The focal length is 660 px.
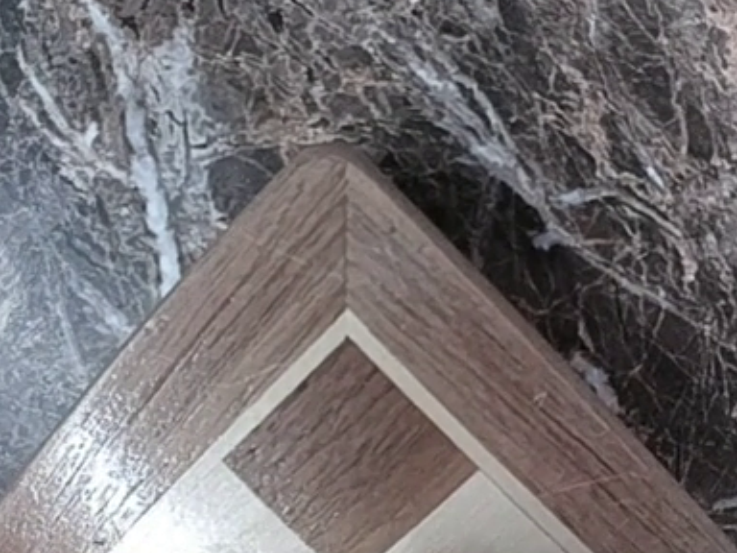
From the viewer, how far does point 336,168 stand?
0.341 feet

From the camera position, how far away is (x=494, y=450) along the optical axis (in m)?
0.101

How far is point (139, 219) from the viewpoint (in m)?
0.134

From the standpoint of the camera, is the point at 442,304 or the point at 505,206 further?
the point at 505,206

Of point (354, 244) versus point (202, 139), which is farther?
point (202, 139)

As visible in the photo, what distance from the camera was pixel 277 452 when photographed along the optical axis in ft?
0.345

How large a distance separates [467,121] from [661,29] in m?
0.046

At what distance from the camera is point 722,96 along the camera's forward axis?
0.393 feet

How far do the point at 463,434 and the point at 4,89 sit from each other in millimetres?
129

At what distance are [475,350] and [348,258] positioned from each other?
2.5 cm

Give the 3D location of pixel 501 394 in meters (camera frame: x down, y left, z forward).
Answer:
(0.019, -0.021, 0.101)

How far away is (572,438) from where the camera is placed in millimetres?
99

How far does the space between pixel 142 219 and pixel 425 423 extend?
0.074 metres

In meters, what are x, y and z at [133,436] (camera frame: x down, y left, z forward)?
(0.028, 0.042, 0.109)

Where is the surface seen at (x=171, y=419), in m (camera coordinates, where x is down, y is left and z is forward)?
(0.024, 0.034, 0.108)

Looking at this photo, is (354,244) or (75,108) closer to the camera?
(354,244)

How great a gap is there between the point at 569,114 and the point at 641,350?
0.162 ft

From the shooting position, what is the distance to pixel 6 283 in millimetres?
138

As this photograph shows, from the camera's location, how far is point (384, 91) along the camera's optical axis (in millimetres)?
128

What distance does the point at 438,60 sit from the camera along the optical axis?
126mm

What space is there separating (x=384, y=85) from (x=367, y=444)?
0.228 ft
